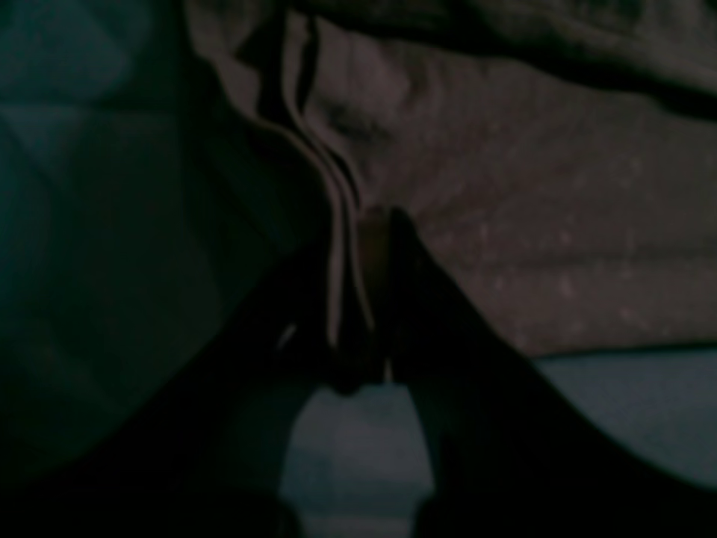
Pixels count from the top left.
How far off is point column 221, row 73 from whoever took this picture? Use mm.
104 mm
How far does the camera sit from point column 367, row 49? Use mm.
116 mm
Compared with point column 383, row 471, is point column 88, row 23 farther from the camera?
no
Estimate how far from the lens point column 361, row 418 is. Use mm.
122 mm
